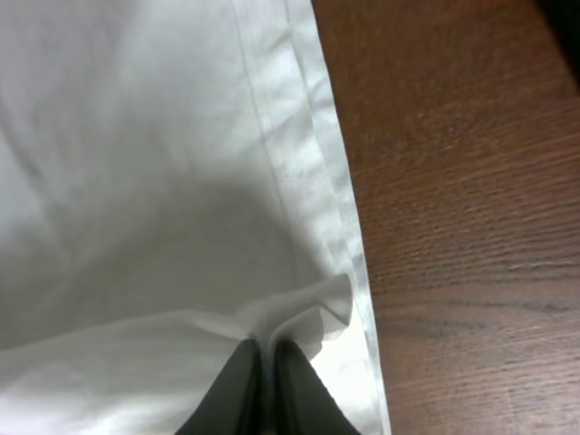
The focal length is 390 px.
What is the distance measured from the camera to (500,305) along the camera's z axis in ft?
0.586

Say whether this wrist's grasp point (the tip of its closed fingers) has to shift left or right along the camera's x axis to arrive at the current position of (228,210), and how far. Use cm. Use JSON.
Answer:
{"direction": "left", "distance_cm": 2.5}

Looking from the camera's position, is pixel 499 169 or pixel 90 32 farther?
pixel 90 32

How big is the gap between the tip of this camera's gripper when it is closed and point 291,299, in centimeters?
9.5

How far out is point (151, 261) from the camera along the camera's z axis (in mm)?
202

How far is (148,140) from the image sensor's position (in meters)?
0.198

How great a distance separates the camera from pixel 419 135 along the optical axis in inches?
7.09

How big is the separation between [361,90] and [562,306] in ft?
0.424

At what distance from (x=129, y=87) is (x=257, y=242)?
0.340 feet

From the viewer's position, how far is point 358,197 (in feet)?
0.604

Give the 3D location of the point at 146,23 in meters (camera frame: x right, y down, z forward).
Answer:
(-0.072, -0.098, 0.192)

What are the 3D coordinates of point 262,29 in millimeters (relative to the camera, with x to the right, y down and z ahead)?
(-13, -90, 186)

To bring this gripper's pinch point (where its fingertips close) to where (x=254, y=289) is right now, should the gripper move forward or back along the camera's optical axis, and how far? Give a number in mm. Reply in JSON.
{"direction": "forward", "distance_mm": 99}

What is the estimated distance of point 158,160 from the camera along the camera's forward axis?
0.198 metres

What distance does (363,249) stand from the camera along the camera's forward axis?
0.185 m

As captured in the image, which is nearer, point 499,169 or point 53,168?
point 499,169

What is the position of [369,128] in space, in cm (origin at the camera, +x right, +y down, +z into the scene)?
(3.6, -4.1, 18.3)

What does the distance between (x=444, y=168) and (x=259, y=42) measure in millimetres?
104

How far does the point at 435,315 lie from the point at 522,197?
6.4cm

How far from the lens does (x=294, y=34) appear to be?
0.185 metres

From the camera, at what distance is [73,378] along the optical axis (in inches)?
8.16

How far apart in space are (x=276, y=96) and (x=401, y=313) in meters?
0.117

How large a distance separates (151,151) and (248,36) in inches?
2.94

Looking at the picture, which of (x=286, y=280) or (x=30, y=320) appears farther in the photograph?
(x=30, y=320)

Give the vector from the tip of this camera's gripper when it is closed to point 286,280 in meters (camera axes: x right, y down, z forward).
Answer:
(0.004, -0.004, 0.096)
